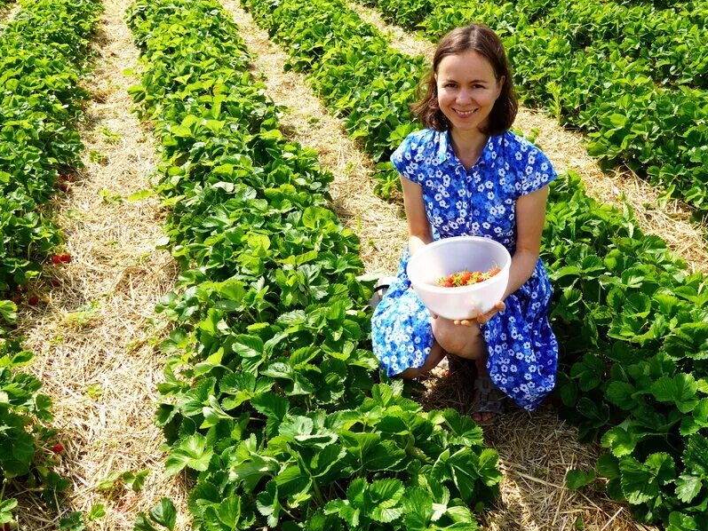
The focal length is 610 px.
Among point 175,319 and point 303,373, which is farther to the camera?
point 175,319

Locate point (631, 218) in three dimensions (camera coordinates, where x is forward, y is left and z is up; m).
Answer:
(3.63, -1.72, 0.29)

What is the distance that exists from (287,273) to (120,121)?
4.28 m

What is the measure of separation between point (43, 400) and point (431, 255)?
1.87 meters

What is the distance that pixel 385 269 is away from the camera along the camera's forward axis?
4070 mm

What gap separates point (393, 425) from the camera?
2.38 metres

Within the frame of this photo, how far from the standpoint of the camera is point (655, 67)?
6053 mm

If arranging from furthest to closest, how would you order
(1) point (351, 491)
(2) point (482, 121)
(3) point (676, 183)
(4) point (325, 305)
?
(3) point (676, 183) → (4) point (325, 305) → (2) point (482, 121) → (1) point (351, 491)

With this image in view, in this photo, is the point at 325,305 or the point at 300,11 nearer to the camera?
the point at 325,305

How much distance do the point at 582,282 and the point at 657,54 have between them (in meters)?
4.23

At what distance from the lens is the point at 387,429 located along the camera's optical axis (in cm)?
239

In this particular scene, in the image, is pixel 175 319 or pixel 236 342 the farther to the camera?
pixel 175 319

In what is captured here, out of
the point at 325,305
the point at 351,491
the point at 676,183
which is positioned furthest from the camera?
the point at 676,183

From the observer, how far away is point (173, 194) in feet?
16.2

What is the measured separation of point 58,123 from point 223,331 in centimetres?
377

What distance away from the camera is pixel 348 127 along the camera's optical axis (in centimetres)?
557

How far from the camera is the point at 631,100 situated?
4935 millimetres

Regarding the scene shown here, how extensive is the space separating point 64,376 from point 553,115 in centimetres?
473

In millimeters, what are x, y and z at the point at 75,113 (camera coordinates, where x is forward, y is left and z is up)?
(6354, 2811, 1552)

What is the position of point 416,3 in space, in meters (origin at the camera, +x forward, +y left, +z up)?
(8.20, -0.86, 3.63)

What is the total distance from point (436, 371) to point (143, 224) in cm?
276

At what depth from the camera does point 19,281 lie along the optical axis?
388cm

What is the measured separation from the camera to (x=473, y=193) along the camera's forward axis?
2.66m
